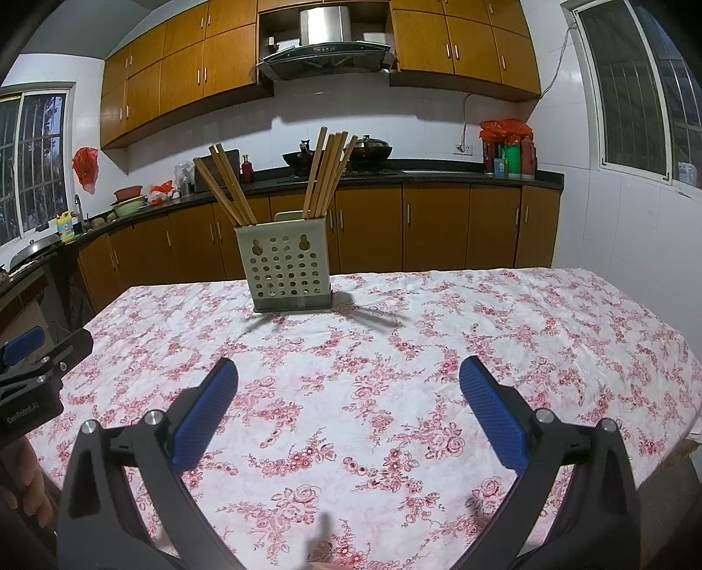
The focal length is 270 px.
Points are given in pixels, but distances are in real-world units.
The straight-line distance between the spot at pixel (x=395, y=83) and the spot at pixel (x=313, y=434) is 217cm.
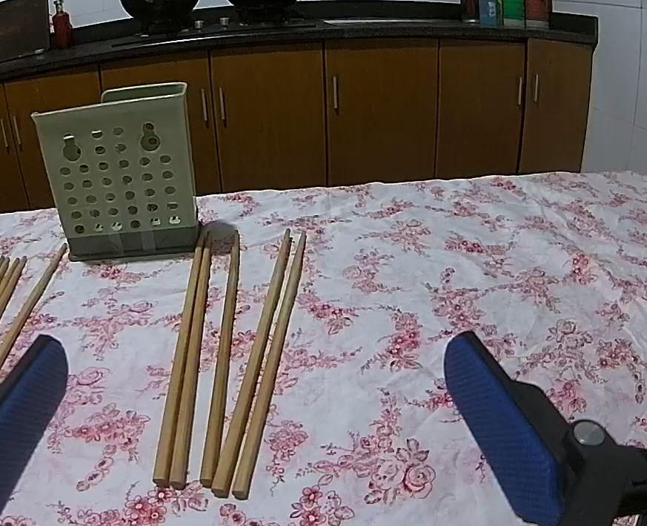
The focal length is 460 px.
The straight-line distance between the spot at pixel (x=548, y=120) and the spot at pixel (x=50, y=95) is 193cm.
